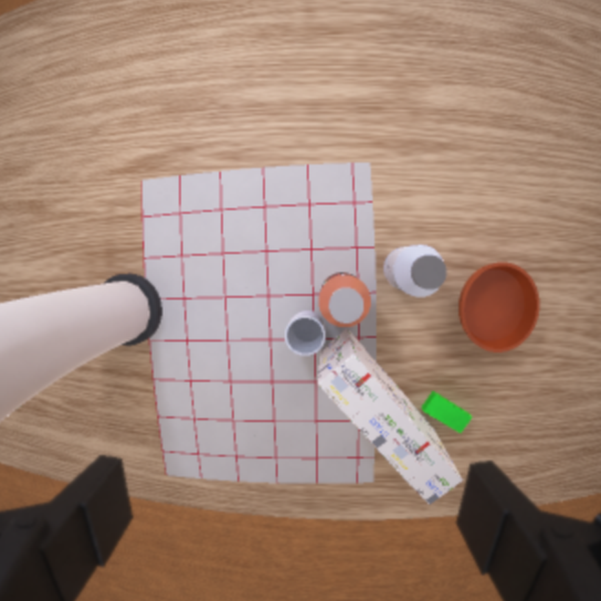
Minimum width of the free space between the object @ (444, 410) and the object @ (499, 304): 0.07 meters
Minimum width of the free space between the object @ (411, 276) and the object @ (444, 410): 0.13 meters
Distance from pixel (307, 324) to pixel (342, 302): 0.12 meters
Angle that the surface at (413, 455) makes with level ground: 0°
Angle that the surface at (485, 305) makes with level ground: 0°
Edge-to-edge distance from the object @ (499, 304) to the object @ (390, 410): 0.10 meters
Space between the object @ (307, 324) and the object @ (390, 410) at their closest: 0.01 meters
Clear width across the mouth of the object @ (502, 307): 0.09 meters
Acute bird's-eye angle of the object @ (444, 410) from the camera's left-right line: 32°
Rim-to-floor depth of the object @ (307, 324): 0.05 meters
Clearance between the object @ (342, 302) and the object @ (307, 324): 0.01 meters
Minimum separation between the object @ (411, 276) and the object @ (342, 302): 0.03 meters
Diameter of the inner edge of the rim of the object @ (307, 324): 0.04 meters
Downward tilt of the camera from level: 83°
